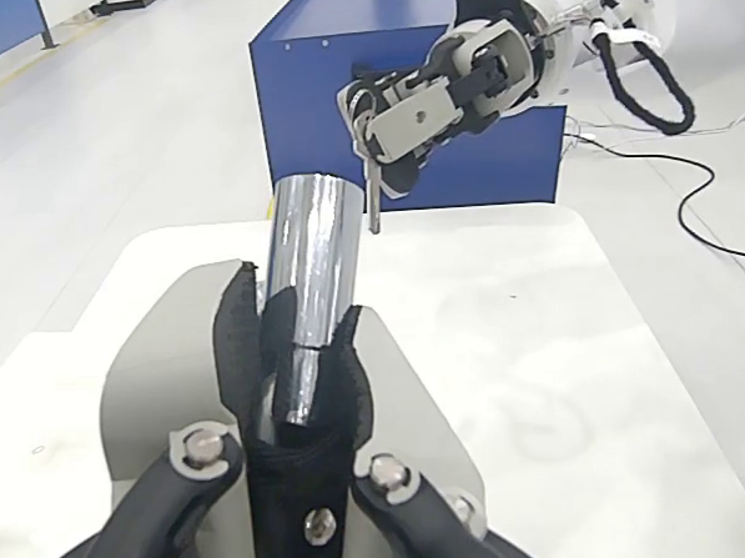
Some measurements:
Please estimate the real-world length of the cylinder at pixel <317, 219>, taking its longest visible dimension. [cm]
5.6 centimetres
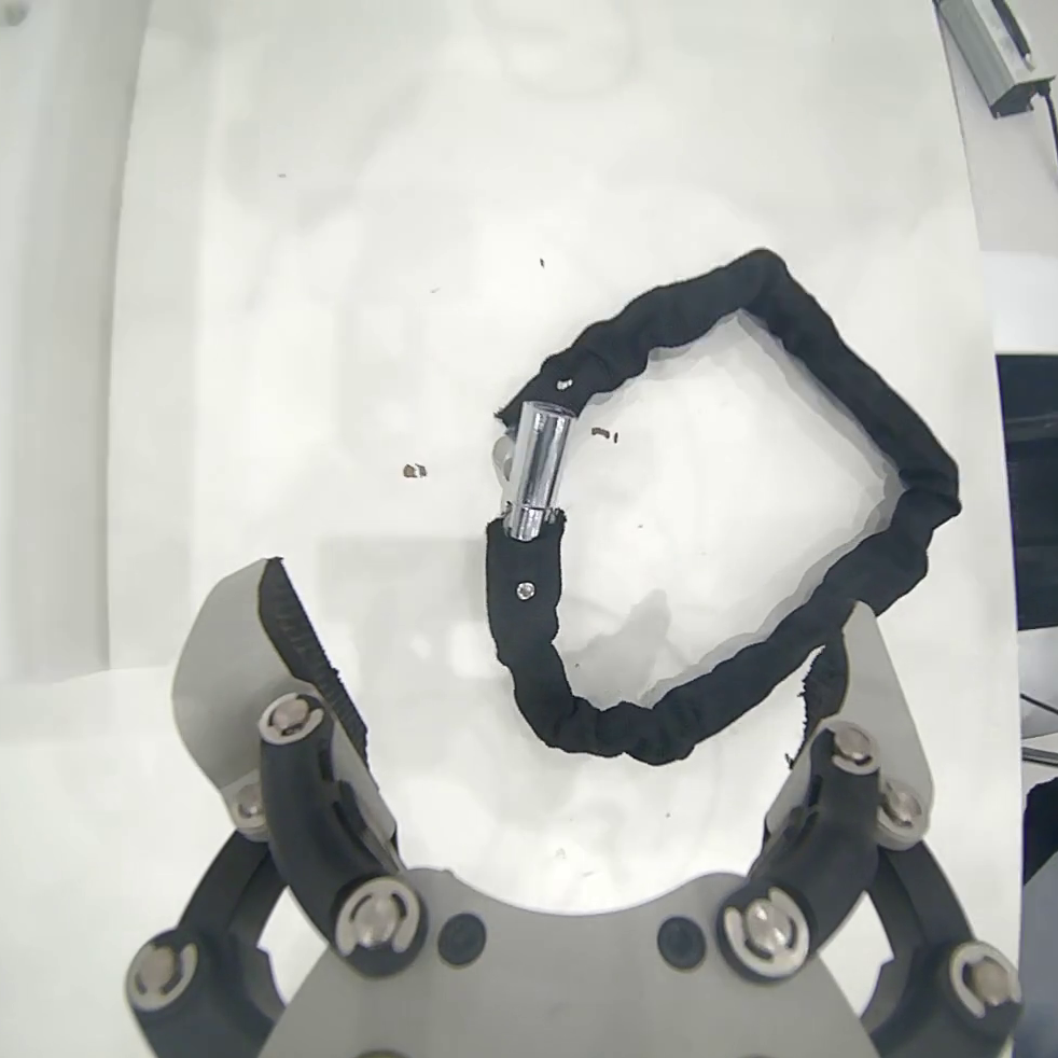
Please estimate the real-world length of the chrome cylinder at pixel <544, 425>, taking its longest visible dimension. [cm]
4.8 centimetres
